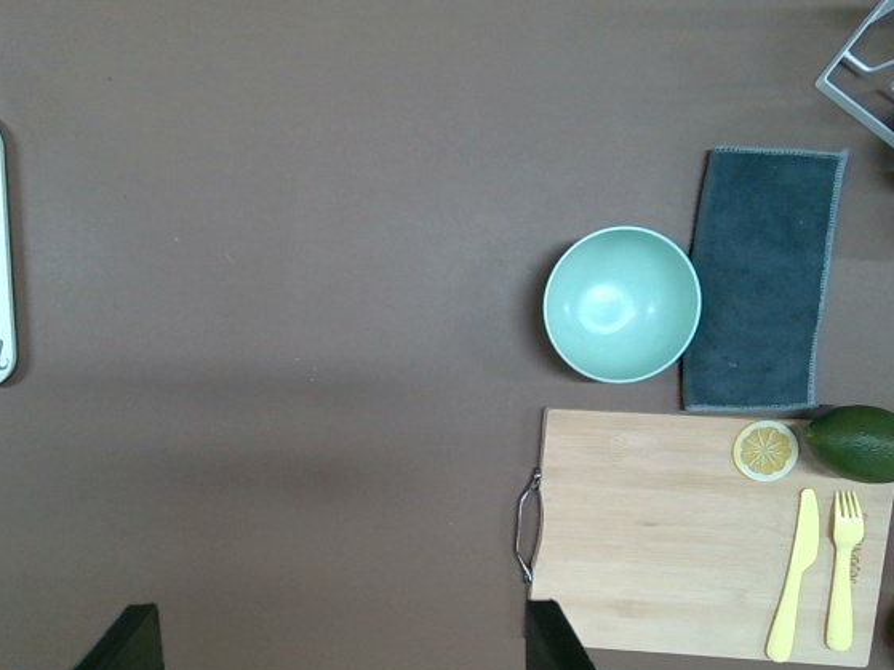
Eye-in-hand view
Does the mint green bowl fit in 7.5 cm of space side to side? Answer yes or no.
no
What distance is the mint green bowl from the camera at (centimeters)? Use a full sentence.
The mint green bowl is at a depth of 56.8 cm.
